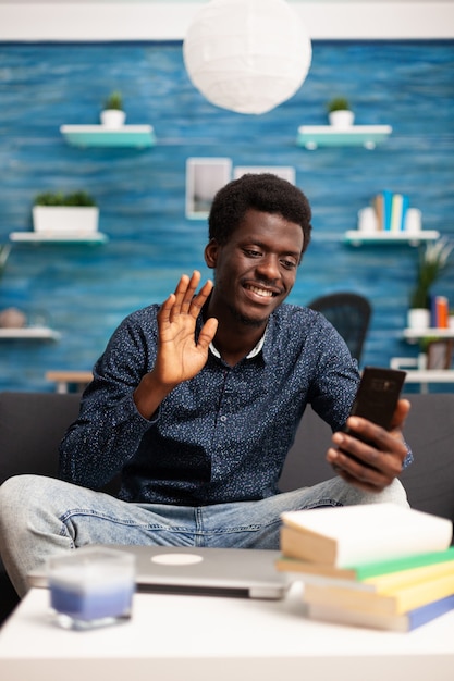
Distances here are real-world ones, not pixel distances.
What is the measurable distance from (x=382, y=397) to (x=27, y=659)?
58 centimetres

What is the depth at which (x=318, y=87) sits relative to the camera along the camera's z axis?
5.16 meters

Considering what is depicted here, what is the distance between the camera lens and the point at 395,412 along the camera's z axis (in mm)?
1150

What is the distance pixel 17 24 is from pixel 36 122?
2.03 ft

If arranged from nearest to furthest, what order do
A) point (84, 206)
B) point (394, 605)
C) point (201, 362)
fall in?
point (394, 605) < point (201, 362) < point (84, 206)

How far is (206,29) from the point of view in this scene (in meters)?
3.18

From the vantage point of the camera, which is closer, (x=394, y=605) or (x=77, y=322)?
(x=394, y=605)

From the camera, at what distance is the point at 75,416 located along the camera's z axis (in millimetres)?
2020

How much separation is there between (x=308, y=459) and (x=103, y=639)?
1225mm

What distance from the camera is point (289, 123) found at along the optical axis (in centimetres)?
515

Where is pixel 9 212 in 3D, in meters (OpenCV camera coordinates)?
(-1.36, -0.80, 5.17)

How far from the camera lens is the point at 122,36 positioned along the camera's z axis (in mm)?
5168

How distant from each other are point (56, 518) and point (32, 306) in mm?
3946

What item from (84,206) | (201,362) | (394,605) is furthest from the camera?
(84,206)

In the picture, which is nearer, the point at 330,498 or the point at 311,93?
the point at 330,498

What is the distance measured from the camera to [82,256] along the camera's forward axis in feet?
17.0

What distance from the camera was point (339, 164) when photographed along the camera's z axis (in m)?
5.14

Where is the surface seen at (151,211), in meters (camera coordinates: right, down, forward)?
(-0.47, -0.81, 5.20)

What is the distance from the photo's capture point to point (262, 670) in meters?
0.78

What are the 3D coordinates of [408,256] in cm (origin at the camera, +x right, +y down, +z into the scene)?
(112, -52, 512)

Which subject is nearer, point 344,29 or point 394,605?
point 394,605

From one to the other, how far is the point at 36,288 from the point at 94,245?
45 cm

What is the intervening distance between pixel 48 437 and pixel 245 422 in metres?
0.54
